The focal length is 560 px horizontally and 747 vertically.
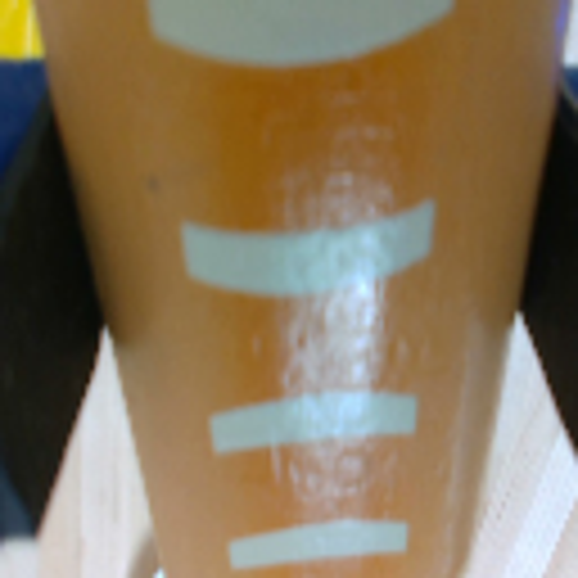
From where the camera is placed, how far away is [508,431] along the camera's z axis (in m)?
0.381

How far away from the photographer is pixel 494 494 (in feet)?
1.304

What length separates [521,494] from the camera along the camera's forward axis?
40.3 centimetres

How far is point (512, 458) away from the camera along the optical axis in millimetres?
393

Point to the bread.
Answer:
(318, 295)

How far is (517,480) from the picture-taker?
39.9cm

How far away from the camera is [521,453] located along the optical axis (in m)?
0.391

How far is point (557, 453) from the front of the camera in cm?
38.8
